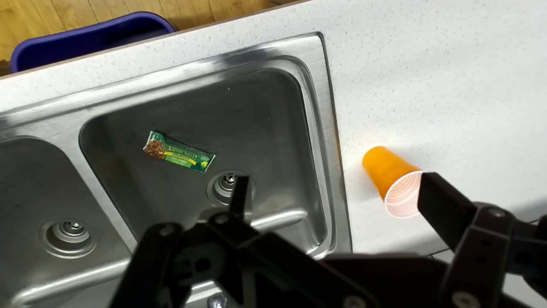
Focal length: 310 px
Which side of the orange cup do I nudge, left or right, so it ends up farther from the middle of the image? left
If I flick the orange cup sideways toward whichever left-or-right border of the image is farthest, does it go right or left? left
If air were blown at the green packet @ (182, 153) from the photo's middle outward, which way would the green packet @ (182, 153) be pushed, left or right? left
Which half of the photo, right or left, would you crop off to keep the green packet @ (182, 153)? right
